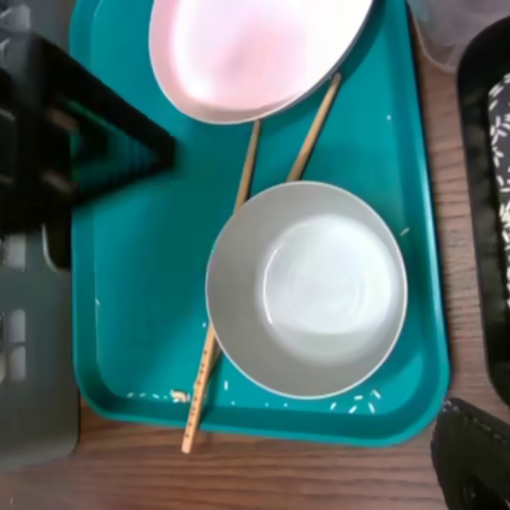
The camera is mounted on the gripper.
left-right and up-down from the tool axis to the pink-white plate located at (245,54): Right: 2.3 centimeters, then up: 6.4 centimeters.
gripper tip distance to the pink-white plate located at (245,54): 30.5 centimeters.
